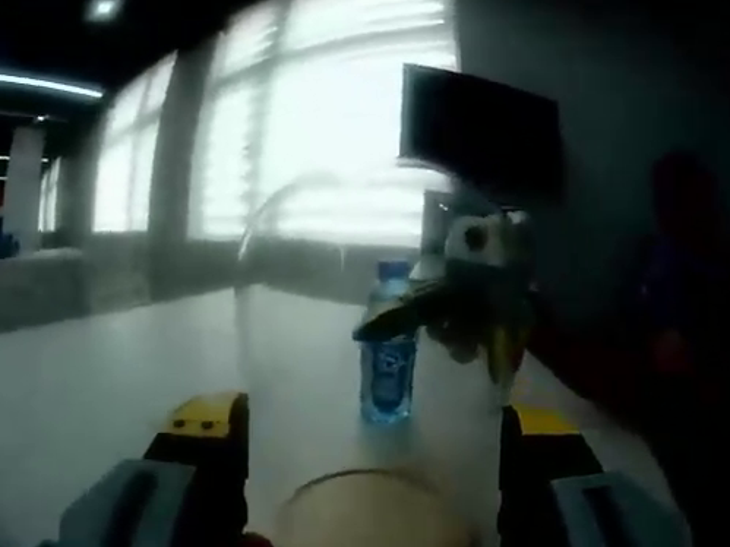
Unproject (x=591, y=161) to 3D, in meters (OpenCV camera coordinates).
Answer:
(0.910, -0.455, 0.948)

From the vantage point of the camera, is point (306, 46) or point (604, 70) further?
point (306, 46)

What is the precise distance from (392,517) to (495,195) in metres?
1.129

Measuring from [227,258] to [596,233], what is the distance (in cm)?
191.4

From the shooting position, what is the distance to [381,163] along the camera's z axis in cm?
137.0

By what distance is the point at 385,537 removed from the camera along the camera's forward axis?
0.181 m

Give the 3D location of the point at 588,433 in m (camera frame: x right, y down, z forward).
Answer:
(0.309, 0.225, 0.306)

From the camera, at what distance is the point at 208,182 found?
1.782 metres

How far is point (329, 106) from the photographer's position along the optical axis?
143.2 cm

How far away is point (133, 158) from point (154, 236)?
910 millimetres

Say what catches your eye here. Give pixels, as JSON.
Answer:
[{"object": "white worktop", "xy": [62, 398]}]

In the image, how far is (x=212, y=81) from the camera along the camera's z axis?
5.685 feet

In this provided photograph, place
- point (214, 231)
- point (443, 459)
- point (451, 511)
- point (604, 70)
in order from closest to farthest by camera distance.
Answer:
point (451, 511)
point (443, 459)
point (604, 70)
point (214, 231)

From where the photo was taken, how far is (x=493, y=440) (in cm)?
33.9

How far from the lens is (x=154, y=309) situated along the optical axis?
2.764 feet

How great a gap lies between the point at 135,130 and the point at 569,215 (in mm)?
3413

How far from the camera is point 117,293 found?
156.2 cm

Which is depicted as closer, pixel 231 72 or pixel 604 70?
pixel 604 70
